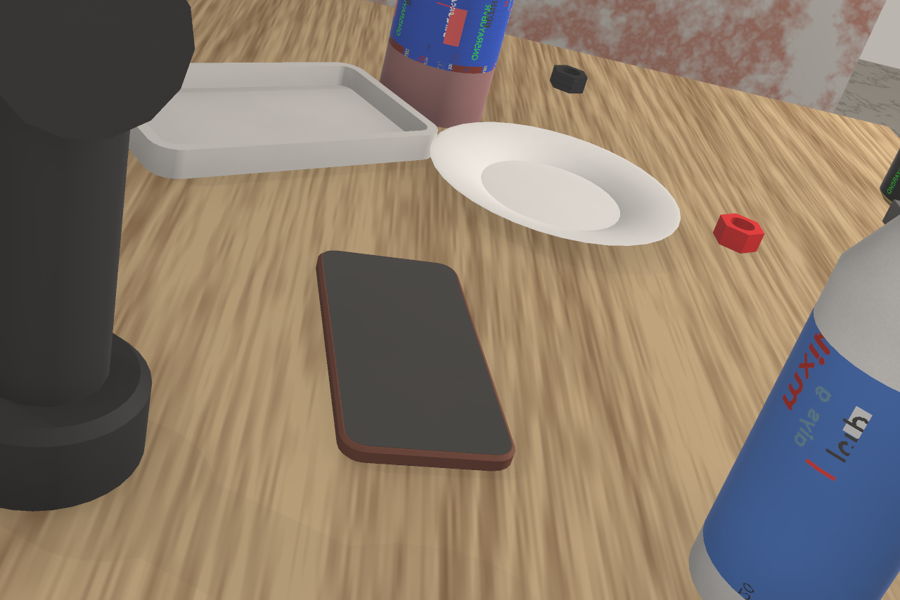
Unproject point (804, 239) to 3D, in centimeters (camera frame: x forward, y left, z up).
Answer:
(67.8, -23.6, 4.0)

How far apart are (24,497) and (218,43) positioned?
0.47m

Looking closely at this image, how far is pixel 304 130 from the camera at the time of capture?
0.62 m

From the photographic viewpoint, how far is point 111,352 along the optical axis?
34.9 cm

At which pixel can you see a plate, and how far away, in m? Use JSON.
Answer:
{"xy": [555, 183], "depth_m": 0.646}

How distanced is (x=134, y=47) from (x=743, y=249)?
0.46 metres

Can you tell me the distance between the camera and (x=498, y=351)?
47.3cm

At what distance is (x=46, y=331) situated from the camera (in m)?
0.30

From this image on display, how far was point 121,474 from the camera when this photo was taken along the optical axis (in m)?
0.34

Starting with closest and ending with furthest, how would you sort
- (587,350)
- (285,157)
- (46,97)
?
(46,97), (587,350), (285,157)

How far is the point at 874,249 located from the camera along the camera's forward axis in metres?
0.31

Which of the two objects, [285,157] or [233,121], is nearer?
[285,157]

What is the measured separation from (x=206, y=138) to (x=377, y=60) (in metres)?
0.23

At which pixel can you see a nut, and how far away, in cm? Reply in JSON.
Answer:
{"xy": [568, 79], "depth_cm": 81.3}

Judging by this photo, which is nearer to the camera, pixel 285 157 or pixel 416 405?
pixel 416 405

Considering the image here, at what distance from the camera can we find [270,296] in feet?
1.53

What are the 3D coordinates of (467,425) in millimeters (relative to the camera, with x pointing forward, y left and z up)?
(407, -7, -50)

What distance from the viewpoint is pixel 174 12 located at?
26.0 centimetres
